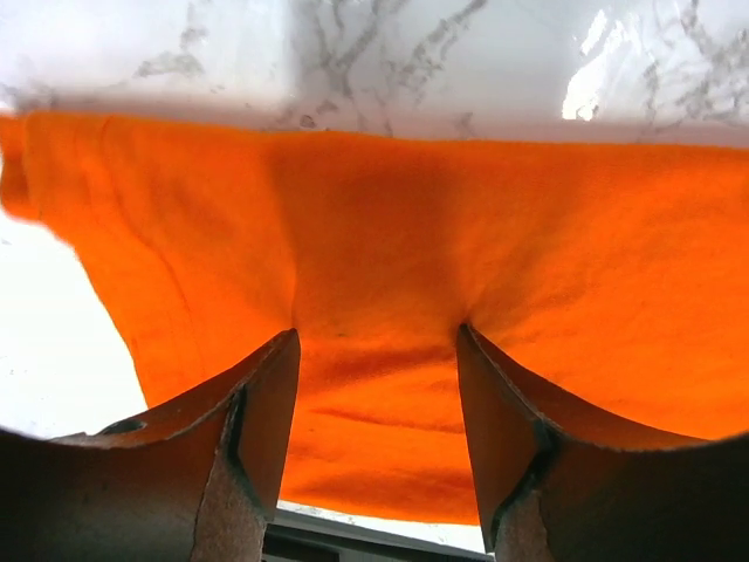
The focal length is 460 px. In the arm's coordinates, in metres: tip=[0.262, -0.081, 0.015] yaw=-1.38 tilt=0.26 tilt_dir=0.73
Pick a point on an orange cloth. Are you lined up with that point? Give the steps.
Orange cloth: at (597, 260)
Where the gripper would land: (376, 338)
Offset right in the image: about 0.060 m
Offset up in the image: about 0.036 m
Image right, in the arm's axes = (cos(yaw), sin(yaw)) = (cos(-1.38), sin(-1.38)) = (0.190, -0.982)
Image up, in the arm's axes = (-sin(yaw), cos(yaw)) = (0.982, 0.190)
Move = offset right * image right + offset up * image up = 0.060 * (0.190, -0.982) + 0.036 * (0.982, 0.190) = (0.047, -0.052) m
Target = tip + move = (0.262, -0.081) + (0.047, -0.052) = (0.309, -0.133) m
Distance to move = sqrt(0.047^2 + (-0.052)^2) = 0.070 m
Lined up (within 0.02 m)? 0.070 >= 0.02, so no
